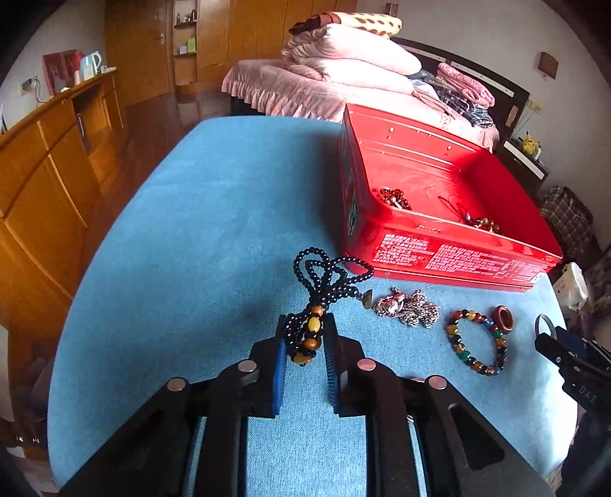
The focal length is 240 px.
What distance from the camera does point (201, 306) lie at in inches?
5.81

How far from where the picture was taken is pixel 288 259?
0.588 feet

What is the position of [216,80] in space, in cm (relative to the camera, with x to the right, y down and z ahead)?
(-115.5, -233.6, 221.7)

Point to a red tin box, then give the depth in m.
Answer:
(451, 249), 0.142 m

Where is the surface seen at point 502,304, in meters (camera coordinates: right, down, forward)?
(0.199, 0.044, 0.172)

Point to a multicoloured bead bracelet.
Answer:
[477,340]

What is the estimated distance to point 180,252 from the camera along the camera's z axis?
17.2 cm

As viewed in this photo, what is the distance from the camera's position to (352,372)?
7.3 cm

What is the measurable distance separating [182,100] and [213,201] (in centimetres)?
316.0

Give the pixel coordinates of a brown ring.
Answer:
(504,317)

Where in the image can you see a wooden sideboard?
(50,161)

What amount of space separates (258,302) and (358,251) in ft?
0.25

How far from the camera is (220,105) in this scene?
6.698 ft

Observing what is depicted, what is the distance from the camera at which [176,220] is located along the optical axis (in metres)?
0.19

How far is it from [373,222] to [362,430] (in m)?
0.13

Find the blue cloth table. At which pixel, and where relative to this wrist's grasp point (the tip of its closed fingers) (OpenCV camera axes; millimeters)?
[199,245], offset (-87, -47, 48)

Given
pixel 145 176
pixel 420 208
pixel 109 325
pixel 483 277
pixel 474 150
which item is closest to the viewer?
pixel 109 325

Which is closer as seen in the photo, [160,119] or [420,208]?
[420,208]

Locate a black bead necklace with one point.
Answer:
[328,273]

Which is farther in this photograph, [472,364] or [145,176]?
[145,176]

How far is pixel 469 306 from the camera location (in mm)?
167

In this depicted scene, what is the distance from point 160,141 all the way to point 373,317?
1996 mm

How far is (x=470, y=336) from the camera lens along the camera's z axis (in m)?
0.15
